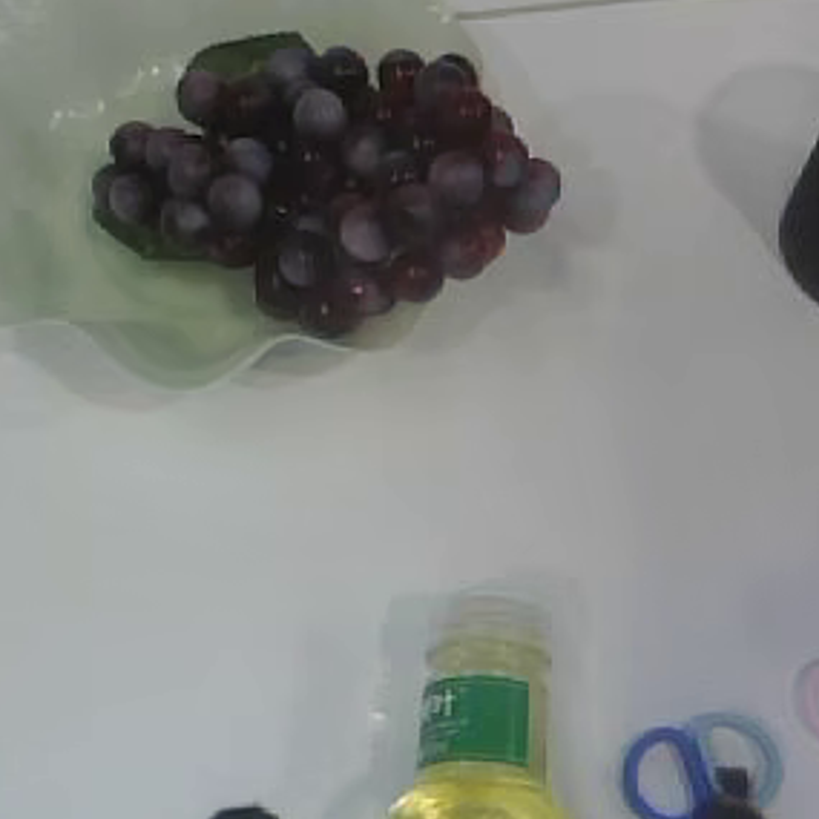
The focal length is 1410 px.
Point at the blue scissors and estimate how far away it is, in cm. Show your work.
Position in the image: (693, 742)
Edges: (625, 798), (773, 743)
Apparent size = √((773 - 625)² + (798 - 743)²) = 158 px
Actual size ≈ 5.5 cm
Distance = focal length × actual size / apparent size = 1410 × 5.5 / 158 = 49.1 cm
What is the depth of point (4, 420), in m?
0.51
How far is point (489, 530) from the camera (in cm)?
50.9
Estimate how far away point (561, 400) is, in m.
0.54
